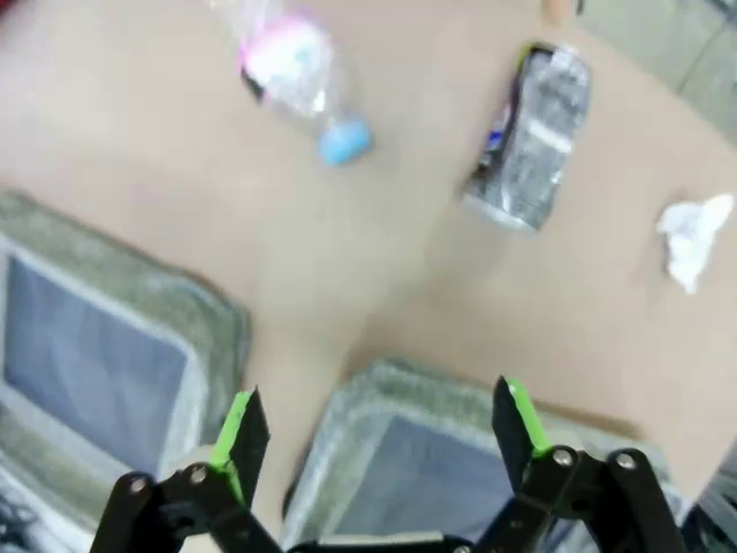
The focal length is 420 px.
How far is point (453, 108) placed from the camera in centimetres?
25.7

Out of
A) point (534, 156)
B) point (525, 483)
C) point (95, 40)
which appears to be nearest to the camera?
point (525, 483)

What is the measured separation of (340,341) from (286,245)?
0.075 m

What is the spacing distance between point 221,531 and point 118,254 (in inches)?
9.71

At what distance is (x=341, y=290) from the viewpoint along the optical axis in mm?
283

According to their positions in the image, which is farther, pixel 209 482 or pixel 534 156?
pixel 534 156

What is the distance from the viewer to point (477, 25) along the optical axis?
0.801ft

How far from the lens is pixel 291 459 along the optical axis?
31.0 centimetres

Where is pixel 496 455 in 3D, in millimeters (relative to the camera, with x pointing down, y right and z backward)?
(129, 100, -294)

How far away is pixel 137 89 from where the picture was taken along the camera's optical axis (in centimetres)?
26.0

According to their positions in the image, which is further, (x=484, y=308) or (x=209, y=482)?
(x=484, y=308)

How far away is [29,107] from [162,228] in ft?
0.639

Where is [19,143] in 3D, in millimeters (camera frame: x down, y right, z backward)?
(-130, -313, -269)

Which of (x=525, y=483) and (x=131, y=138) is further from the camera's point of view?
(x=131, y=138)

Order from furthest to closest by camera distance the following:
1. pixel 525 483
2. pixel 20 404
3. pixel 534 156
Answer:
pixel 20 404
pixel 534 156
pixel 525 483

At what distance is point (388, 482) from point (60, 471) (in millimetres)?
307

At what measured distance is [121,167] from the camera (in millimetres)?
272

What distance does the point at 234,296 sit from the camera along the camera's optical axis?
0.942 ft

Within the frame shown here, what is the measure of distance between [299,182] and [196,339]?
0.397 ft

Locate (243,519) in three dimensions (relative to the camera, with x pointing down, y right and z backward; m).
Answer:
(0.051, -0.027, -0.081)

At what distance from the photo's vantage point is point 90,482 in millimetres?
306

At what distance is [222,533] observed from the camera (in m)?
0.077

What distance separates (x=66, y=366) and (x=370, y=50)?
357 millimetres
